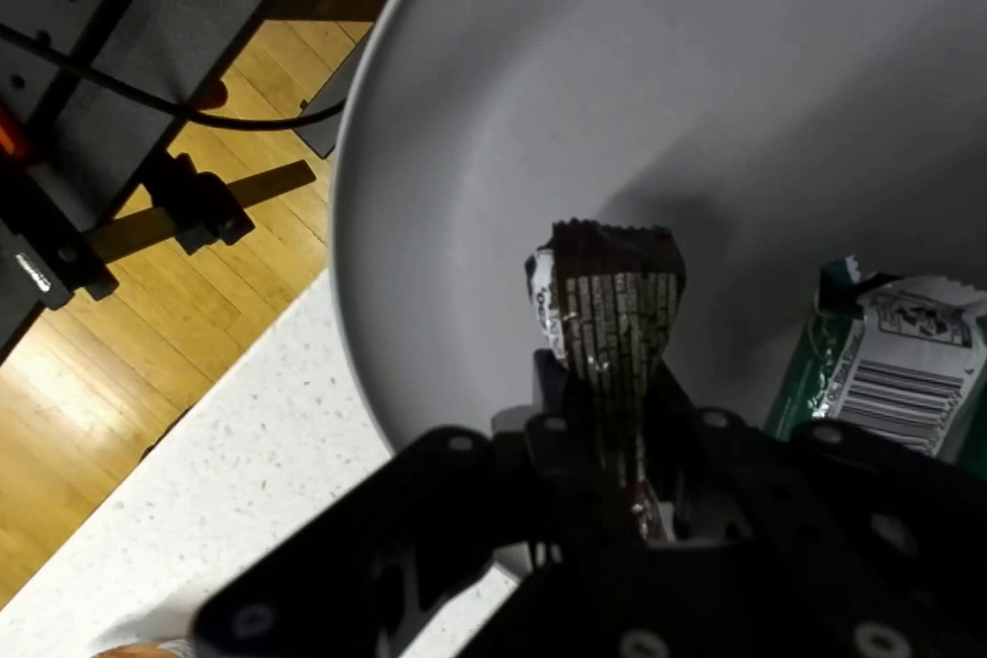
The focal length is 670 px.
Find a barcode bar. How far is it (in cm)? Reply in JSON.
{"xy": [898, 403], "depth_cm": 16.8}
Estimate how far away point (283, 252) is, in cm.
122.0
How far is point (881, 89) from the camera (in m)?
0.165
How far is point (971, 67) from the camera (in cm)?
16.0
